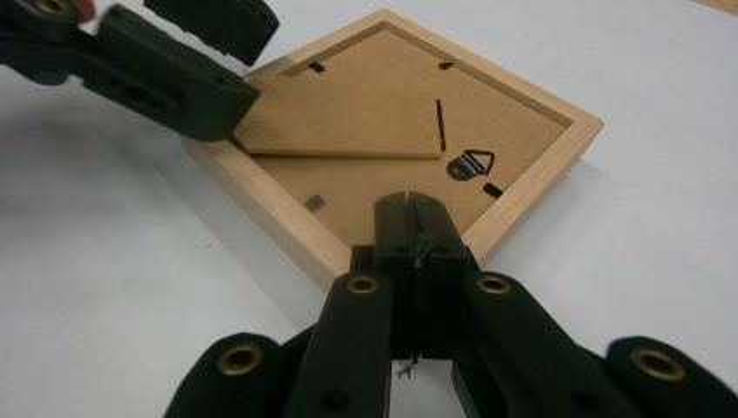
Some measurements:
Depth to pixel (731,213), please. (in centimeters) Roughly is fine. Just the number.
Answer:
16
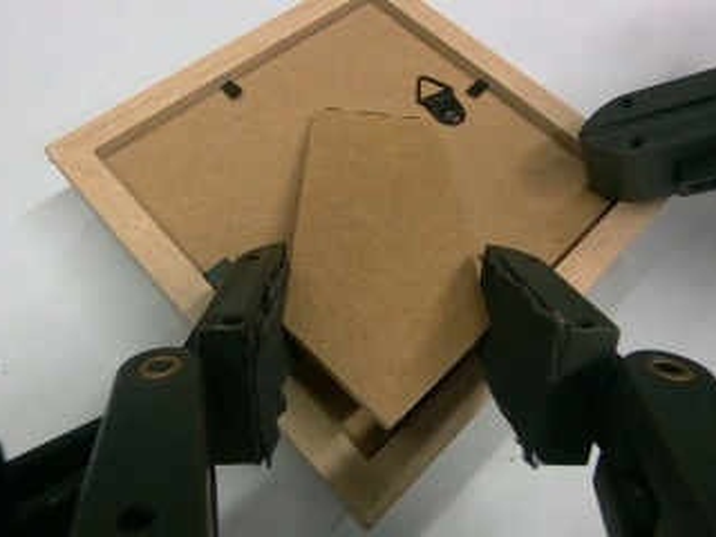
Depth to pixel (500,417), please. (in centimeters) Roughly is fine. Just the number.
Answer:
13
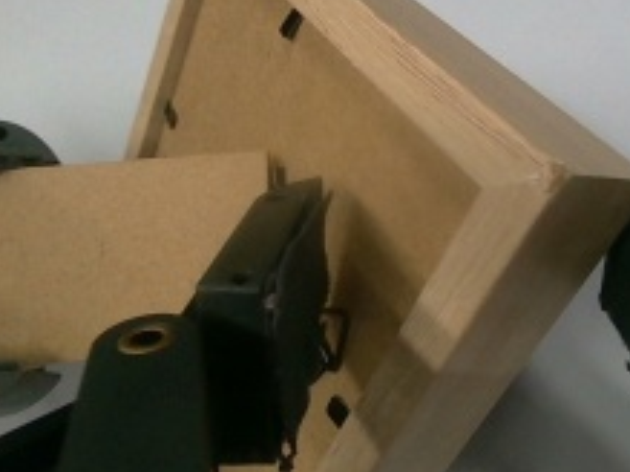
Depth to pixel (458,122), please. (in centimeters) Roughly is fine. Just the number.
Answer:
7
